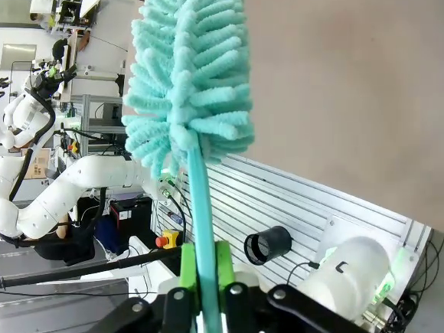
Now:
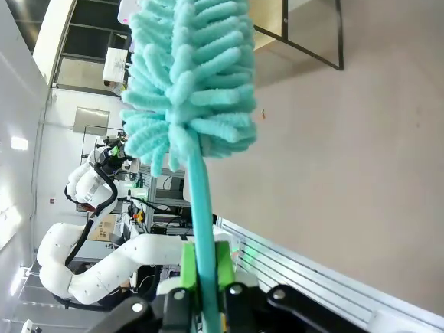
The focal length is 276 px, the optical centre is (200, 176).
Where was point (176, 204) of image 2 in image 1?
[110, 131]
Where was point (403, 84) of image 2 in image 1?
[360, 2]
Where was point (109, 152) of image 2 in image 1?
[46, 74]
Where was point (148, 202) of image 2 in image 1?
[81, 131]
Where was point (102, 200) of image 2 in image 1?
[40, 127]
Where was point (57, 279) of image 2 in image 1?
[4, 217]
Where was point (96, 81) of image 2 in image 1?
[23, 15]
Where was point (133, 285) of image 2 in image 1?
[74, 219]
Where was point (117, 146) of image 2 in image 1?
[54, 68]
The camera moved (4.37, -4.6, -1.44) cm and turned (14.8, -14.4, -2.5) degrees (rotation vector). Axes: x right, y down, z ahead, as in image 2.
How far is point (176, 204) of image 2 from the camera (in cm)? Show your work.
In image 1: (110, 131)
Lens distortion: small
Corrected for the turn = (110, 131) rotated by (-14.8, 14.4, 2.5) degrees = (184, 201)
Shift in x = 184 − 176 = 8 px, too small to triangulate
Depth by eye ≈ 249.9 cm
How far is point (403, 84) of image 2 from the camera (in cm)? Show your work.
In image 1: (360, 2)
Lens distortion: too large to triangulate
Depth by eye ≈ 34.2 cm
